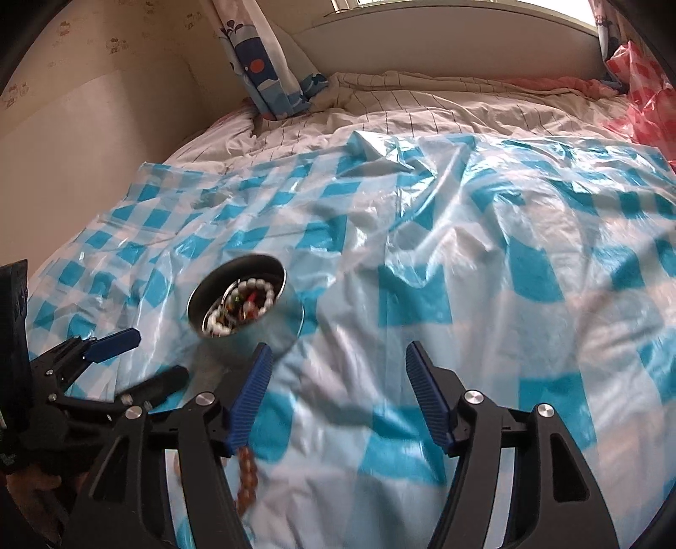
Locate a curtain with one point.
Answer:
[262, 55]

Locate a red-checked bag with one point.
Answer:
[647, 97]

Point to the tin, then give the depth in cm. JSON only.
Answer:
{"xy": [258, 334], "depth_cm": 18.4}

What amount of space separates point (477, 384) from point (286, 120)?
951mm

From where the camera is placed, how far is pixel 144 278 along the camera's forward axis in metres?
0.344

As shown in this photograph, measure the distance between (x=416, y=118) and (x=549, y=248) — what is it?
0.468 m

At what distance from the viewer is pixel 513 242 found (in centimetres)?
17.3

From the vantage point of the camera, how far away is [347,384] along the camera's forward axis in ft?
0.543

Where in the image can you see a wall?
[85, 127]

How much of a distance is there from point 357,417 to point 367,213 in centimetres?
22.9

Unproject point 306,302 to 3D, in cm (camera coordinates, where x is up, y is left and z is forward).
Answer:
(-1.7, 3.1, 24.3)

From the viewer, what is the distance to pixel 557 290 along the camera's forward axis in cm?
14.4

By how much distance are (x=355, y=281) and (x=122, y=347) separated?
21.7cm

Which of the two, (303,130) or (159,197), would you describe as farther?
(303,130)

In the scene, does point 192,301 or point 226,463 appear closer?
point 226,463

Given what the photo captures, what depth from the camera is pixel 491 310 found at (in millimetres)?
145

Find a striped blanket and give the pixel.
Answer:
(423, 106)

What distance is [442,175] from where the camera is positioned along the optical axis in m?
0.290

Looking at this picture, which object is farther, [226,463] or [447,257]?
[447,257]

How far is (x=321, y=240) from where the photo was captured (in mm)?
300

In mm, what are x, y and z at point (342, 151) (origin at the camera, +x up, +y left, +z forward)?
(266, -5, 477)

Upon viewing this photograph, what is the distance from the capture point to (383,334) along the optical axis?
181mm
